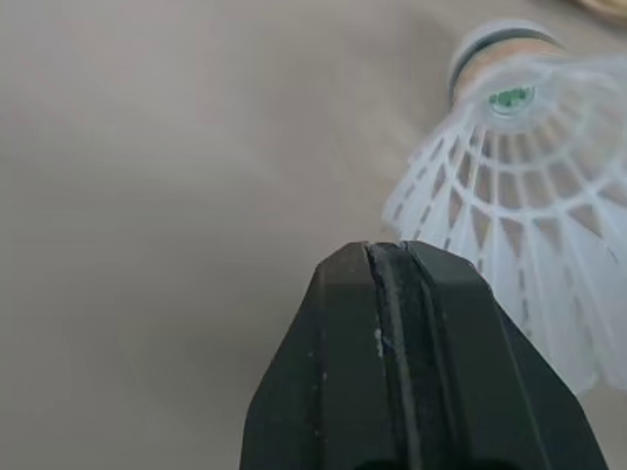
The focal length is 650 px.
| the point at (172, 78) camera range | 11.4 centimeters |
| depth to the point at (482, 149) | 13.9 centimeters |
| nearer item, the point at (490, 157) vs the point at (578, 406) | the point at (578, 406) |
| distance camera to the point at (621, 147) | 14.5 centimeters |
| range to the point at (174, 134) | 10.8 centimeters |
